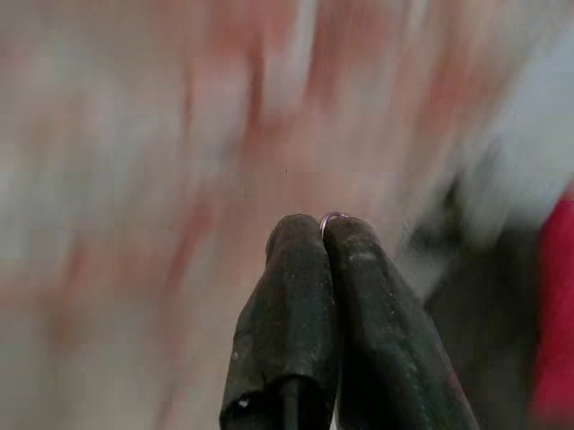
farther from viewpoint the spot at (391,71) vs the spot at (186,62): spot at (391,71)
camera depth of the spot at (167,65) (centimetres): 15.8
the spot at (245,318) depth (centimetres): 6.3
the spot at (45,128) depth (centimetres): 15.8
the spot at (87,167) distance from viewpoint (centimetres): 17.8
depth at the spot at (314,155) (centimetres): 22.1
dist the spot at (87,167) to the spot at (245,318) (centimetres): 15.3
